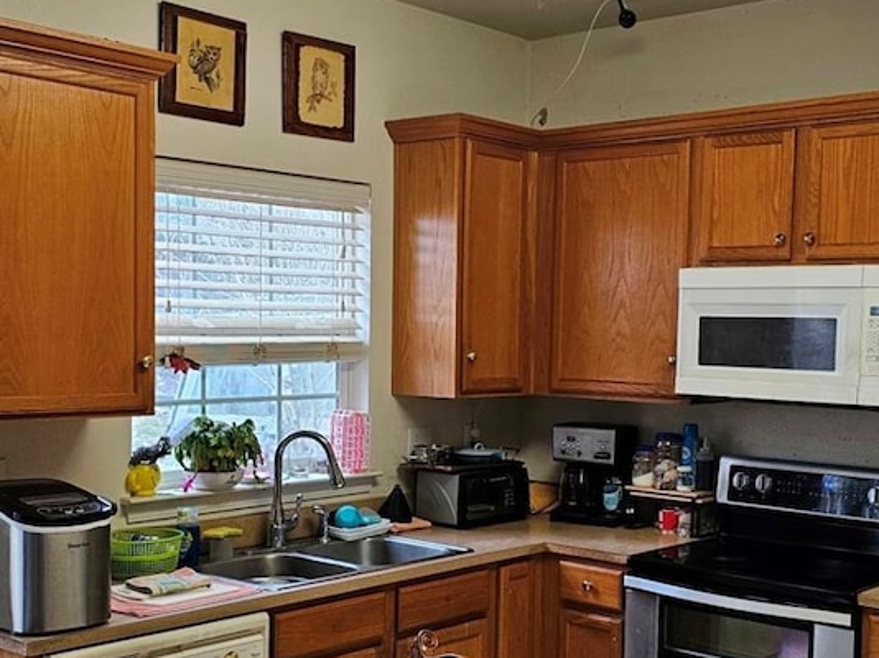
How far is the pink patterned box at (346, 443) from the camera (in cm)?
422.3
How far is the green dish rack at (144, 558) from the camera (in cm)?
333.4
